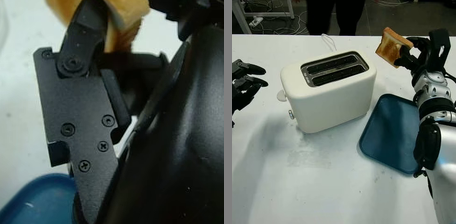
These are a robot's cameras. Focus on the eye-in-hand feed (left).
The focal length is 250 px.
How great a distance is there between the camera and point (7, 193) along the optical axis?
223 mm

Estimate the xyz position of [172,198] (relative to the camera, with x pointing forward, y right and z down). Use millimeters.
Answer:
(53, 13, 18)

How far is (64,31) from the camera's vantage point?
314 millimetres

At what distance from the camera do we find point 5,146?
242 millimetres

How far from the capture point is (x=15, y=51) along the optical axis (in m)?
0.296

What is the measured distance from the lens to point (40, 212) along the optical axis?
0.215 m

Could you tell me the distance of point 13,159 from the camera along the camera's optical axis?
0.237 meters

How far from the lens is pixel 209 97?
0.060 m

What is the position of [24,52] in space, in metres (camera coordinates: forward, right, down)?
(0.295, -0.103, -0.071)

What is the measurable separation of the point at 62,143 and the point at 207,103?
41mm

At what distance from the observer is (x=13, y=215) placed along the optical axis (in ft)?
0.695

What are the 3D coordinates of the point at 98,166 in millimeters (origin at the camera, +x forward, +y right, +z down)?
(71, -4, 15)

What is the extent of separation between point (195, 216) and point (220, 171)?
1.1 centimetres

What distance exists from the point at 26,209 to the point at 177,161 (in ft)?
0.633

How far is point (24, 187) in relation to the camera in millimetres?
215

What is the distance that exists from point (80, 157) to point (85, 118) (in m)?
0.011
